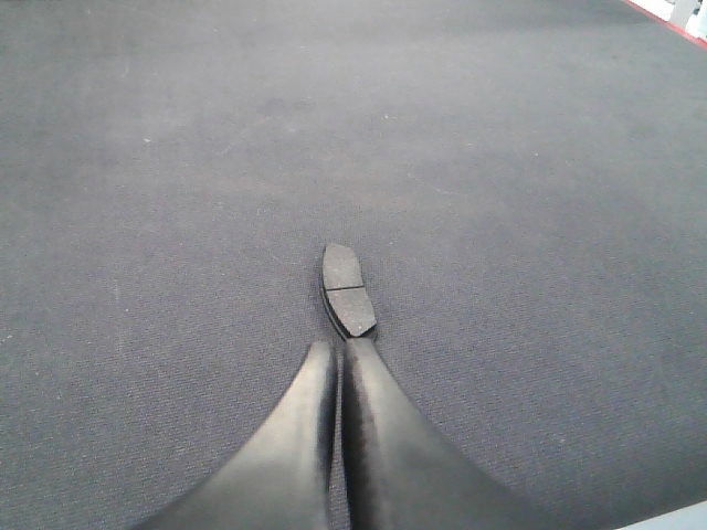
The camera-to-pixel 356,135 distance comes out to 63 centimetres.
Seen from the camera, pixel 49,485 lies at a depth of 33 centimetres.
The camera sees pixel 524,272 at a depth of 48 centimetres.
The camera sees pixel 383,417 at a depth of 9 centimetres.
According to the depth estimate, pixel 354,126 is 64 centimetres from the camera.
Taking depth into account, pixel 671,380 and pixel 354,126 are 41 centimetres apart.
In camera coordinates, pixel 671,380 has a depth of 41 centimetres.
